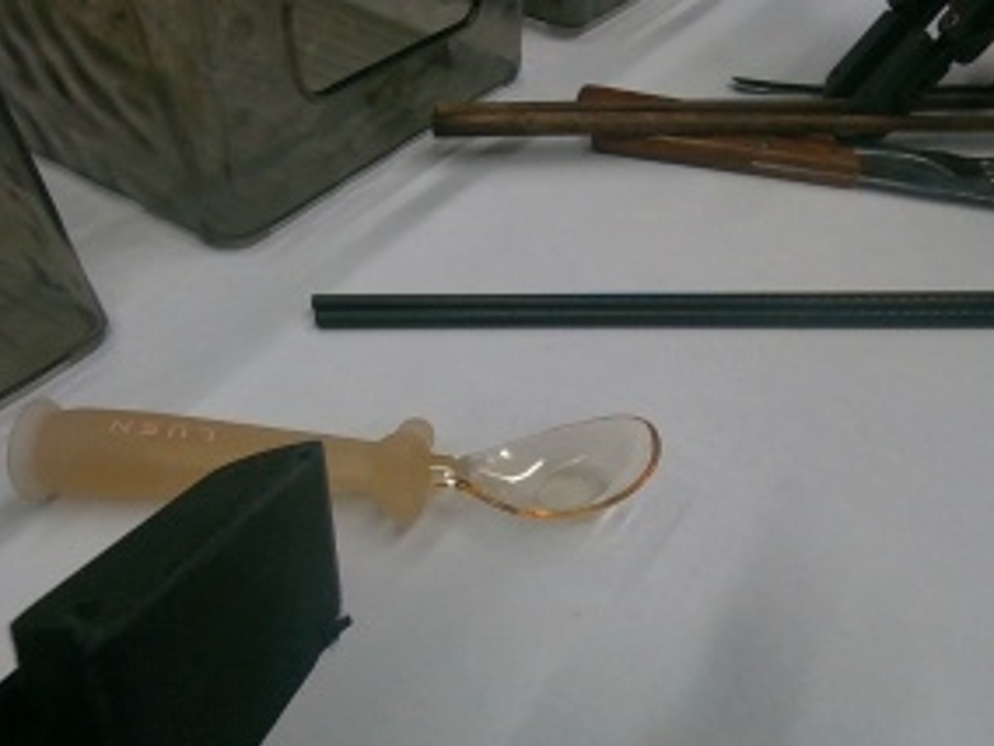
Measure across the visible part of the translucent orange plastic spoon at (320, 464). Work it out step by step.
Actual size ≈ 13.0 cm
Edges: (8, 455), (648, 474)
Apparent size = √((648 - 8)² + (474 - 455)²) = 640 px
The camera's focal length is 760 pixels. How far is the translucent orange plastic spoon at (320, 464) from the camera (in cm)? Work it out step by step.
Depth = focal length × actual size / apparent size = 760 × 13.0 / 640 = 15.4 cm
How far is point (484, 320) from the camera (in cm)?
20.3
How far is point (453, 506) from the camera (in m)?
0.166
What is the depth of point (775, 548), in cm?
16.9
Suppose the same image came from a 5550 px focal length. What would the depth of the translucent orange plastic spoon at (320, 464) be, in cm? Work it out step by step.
Depth = focal length × actual size / apparent size = 5550 × 13.0 / 640 = 112.7 cm
